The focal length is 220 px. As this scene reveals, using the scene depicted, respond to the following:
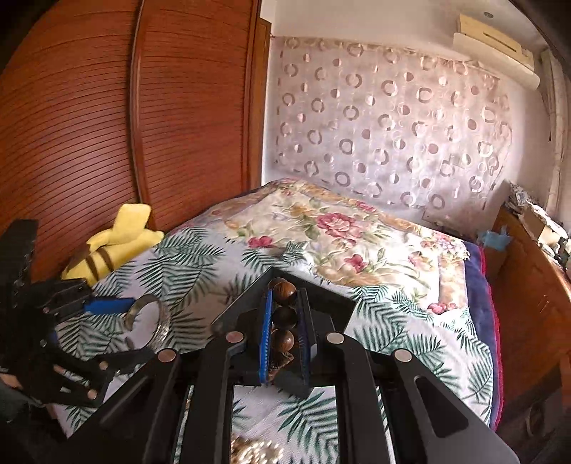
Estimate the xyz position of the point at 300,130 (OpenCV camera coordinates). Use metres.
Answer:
(0.157, -1.084, 1.959)

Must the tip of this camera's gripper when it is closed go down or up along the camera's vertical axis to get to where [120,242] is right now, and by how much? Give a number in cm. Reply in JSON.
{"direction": "up", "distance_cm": 3.1}

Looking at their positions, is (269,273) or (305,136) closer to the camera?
(269,273)

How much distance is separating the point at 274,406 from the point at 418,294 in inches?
28.98

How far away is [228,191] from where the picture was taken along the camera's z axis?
4.208 ft

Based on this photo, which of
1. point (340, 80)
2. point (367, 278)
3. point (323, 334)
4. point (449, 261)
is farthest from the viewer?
point (340, 80)

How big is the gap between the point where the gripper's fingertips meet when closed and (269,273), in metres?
0.17

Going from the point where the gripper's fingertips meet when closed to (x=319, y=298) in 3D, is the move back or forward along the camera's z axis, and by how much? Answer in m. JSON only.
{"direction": "forward", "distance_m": 0.149}

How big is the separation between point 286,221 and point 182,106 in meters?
0.76

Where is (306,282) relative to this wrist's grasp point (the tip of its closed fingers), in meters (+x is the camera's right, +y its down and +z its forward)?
(0.027, 0.018, 0.154)

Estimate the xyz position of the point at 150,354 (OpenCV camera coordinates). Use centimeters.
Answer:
(-11.0, 9.3, 13.8)

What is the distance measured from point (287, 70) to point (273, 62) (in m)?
0.20

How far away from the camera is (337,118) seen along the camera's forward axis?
173.4 centimetres

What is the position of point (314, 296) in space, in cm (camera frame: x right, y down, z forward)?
(4.0, 7.2, 28.0)

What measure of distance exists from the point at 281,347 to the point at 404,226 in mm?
1268

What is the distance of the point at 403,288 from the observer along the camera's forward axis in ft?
2.40

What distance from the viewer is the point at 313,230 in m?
1.04

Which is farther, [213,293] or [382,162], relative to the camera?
[382,162]

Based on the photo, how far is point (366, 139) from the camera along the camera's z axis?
1696mm

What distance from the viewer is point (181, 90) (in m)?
0.72

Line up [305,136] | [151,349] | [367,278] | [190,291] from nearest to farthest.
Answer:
[151,349]
[190,291]
[367,278]
[305,136]

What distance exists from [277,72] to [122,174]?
6.113 feet

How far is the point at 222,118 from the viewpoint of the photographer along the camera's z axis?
101.2 centimetres

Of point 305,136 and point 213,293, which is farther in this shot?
point 305,136

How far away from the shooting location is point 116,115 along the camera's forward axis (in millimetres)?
543

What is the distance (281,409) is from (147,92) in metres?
1.02

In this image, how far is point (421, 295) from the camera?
70.4cm
